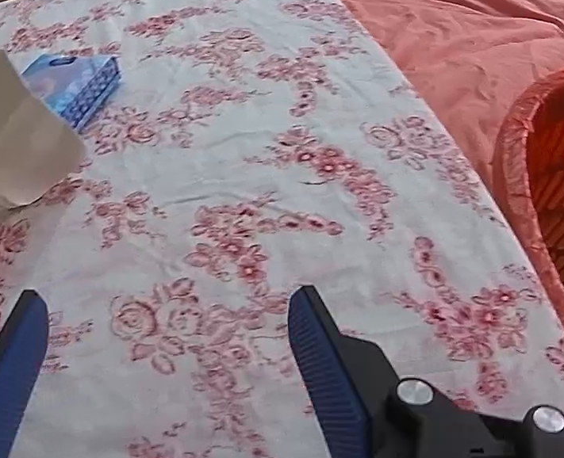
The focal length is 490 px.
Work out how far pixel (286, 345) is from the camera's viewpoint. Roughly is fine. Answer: About 17cm
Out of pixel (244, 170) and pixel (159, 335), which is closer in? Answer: Pixel (159, 335)
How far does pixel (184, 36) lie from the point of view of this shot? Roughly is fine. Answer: About 30cm
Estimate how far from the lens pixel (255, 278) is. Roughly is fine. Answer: About 18cm
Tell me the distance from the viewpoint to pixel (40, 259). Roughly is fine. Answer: About 19cm
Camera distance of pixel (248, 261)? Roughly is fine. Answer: About 19cm
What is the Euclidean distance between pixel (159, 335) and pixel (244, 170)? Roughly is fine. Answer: About 9cm
